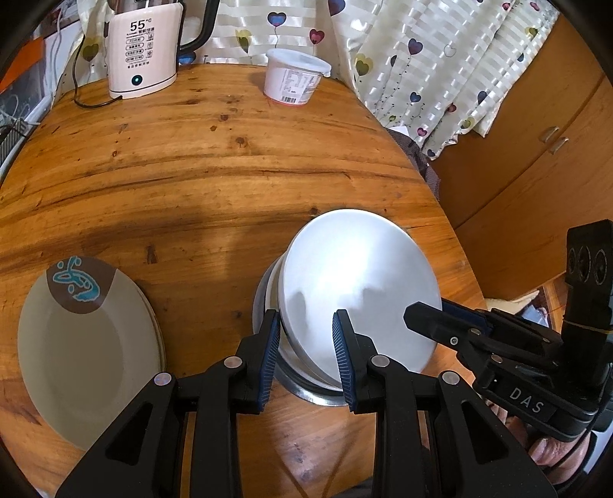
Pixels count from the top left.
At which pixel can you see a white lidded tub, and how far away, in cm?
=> (293, 81), 31.2 centimeters
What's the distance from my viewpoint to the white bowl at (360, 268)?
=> Around 16.9 centimeters.
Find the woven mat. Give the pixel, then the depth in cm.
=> I can't answer that: there isn't a woven mat in the photo.
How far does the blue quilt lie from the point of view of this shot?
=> No blue quilt in view, so I can't say.
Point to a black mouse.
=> I don't see any black mouse in this image.
